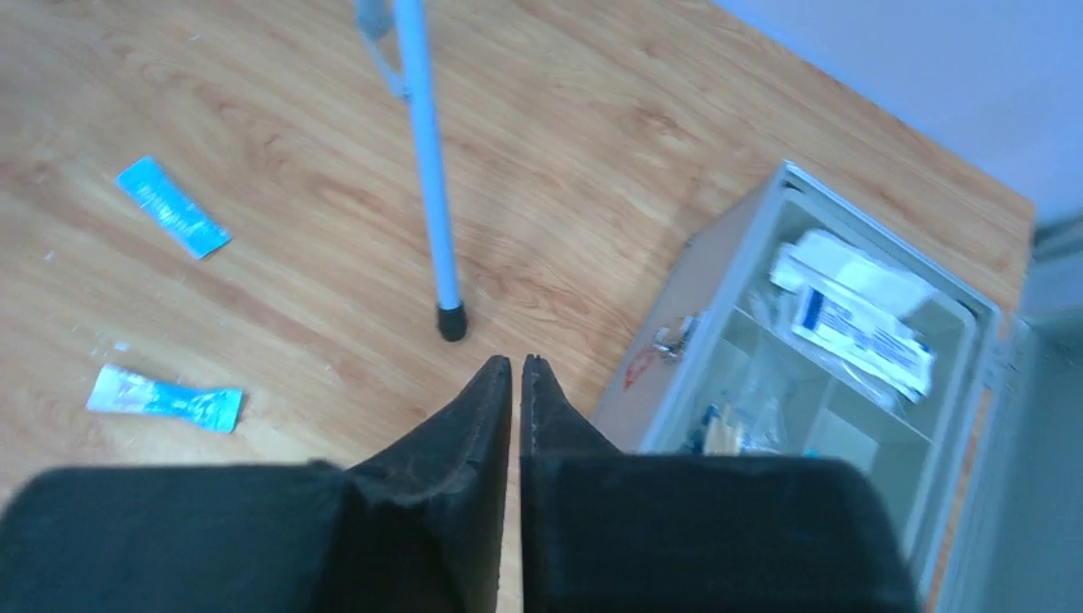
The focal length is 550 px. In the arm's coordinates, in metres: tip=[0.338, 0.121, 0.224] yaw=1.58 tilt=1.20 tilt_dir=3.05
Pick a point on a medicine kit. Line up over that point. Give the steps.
Medicine kit: at (843, 370)
Spot straight below the gripper: (449, 431)
Error right in the image ≈ 0.208 m
Error up in the image ≈ 0.029 m
Image right, in the arm's axes = (cos(yaw), sin(yaw)) = (cos(1.58), sin(1.58)) = (-0.009, 1.000)
Image up, in the arm's axes = (-sin(yaw), cos(yaw)) = (-1.000, -0.009)
Move = error right · image right + error up · image up = 0.208 · (-0.009, 1.000) + 0.029 · (-1.000, -0.009) = (-0.031, 0.208) m
New position = tip + move = (0.338, 0.121) + (-0.031, 0.208) = (0.307, 0.329) m
Distance to move = √((-0.031)² + 0.208²) = 0.210 m
Lined up to begin with (within 0.02 m)? 0.210 ≥ 0.02, so no
